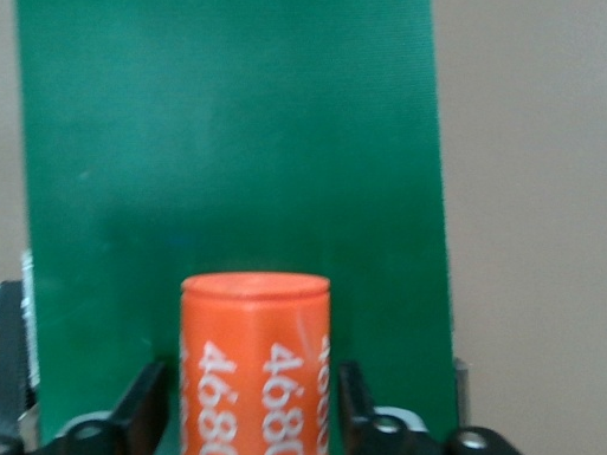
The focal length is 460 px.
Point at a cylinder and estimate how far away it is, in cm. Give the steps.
Position in the image: (256, 396)
Opposite edges: (181, 380), (328, 380)
Size in pixels = 328 - 181 = 147 px
Physical size: about 4.5 cm
Depth = focal length * physical size / size in pixels = 460 * 4.5 / 147 = 14.1 cm
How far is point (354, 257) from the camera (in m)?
0.17
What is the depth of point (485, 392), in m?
0.25
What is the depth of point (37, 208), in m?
0.16
